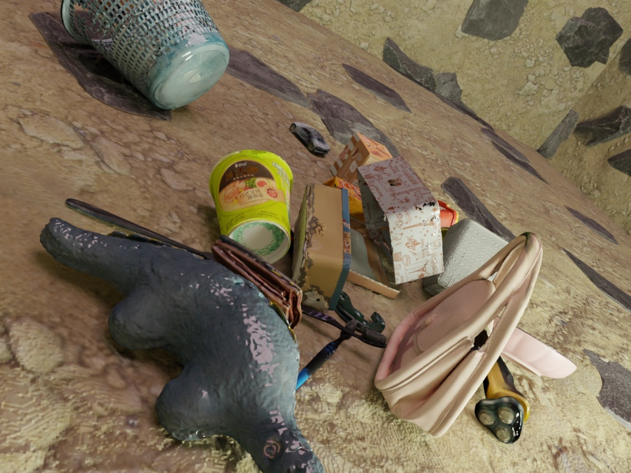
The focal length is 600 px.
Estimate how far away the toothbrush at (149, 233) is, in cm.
66.5
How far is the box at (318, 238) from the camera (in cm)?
77.2
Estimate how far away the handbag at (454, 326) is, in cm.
67.8
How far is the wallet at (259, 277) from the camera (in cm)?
63.0
